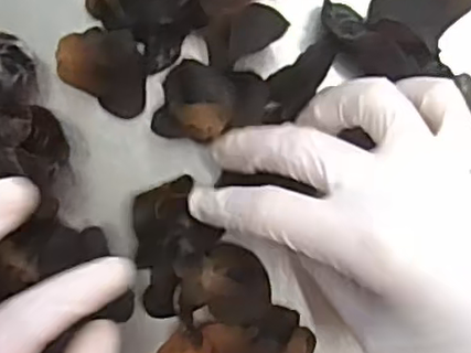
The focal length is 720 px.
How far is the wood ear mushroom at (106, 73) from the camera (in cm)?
29.4
